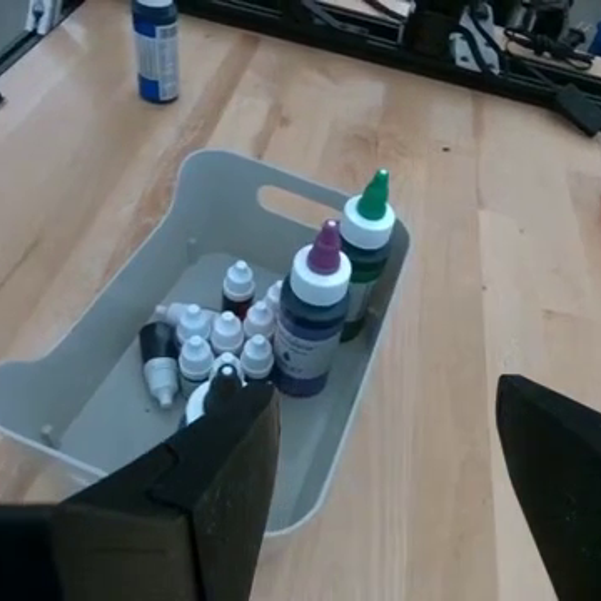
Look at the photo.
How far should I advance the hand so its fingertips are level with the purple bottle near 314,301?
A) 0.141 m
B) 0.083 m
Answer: A
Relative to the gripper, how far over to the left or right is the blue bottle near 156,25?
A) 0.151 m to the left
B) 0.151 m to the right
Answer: A
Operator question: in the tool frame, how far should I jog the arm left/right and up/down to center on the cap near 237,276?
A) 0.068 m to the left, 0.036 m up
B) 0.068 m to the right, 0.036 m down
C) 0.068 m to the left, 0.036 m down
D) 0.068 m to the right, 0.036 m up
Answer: C
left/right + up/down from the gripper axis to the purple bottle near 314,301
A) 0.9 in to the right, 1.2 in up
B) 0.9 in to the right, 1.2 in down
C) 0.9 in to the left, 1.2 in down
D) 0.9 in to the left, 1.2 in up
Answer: C
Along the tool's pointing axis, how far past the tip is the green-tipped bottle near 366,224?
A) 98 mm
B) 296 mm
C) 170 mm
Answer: C
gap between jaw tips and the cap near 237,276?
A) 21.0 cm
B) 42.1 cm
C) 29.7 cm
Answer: A
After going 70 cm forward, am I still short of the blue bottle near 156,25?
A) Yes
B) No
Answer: B
